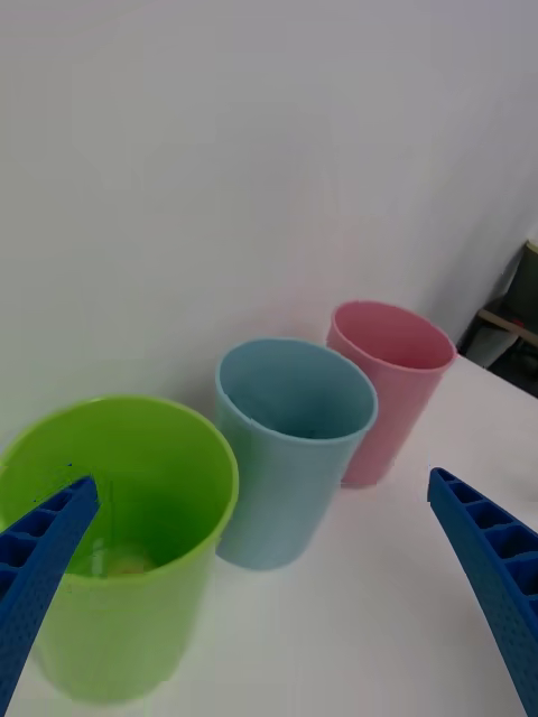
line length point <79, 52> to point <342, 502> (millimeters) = 570
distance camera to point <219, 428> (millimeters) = 423
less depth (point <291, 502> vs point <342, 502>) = point <291, 502>
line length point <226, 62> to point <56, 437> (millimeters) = 355
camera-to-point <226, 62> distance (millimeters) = 389
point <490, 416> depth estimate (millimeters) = 857
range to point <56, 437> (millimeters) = 350
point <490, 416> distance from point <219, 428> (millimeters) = 650
